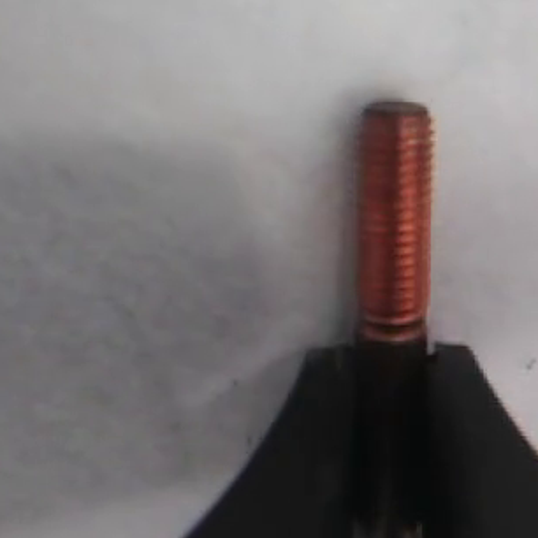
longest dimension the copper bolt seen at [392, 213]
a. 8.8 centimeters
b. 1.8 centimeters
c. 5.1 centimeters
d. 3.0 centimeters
d.
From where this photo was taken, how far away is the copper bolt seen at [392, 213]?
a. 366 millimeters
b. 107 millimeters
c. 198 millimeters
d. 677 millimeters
b.
